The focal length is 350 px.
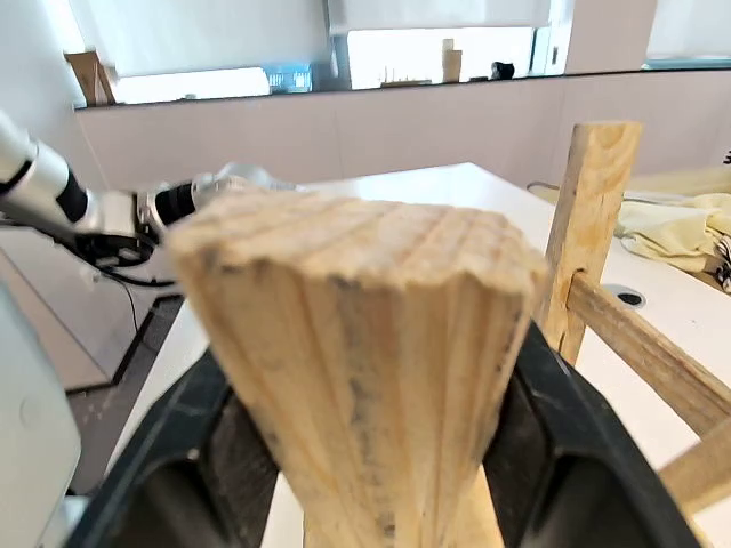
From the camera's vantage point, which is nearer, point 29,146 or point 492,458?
point 492,458

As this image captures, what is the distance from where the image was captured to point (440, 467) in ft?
0.220

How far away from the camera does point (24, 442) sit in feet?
0.698

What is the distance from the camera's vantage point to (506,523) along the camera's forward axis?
2.50 inches

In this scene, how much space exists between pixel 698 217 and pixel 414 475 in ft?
2.059

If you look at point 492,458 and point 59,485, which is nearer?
point 492,458

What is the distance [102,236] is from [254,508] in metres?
0.406

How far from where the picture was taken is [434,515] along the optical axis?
2.93 inches

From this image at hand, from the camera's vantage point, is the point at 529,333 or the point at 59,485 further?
the point at 59,485

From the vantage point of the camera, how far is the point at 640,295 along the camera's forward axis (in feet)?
1.448

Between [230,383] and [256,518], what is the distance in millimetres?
27

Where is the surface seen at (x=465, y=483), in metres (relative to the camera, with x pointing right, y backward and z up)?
(0.019, -0.071, -0.040)

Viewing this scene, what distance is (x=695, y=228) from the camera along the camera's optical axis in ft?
1.591

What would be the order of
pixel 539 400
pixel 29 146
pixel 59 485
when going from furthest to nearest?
pixel 29 146, pixel 59 485, pixel 539 400

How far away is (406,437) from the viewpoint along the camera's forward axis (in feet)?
0.205

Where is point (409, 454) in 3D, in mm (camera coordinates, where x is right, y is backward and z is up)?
(7, -65, -31)

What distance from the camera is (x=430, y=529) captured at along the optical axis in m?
0.077

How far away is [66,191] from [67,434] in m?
0.227

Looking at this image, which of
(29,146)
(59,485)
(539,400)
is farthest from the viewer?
(29,146)

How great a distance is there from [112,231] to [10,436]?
22.3cm

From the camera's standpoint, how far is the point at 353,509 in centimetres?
7.3

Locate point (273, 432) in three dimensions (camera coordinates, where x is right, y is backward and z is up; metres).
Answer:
(-0.018, -0.065, -0.027)
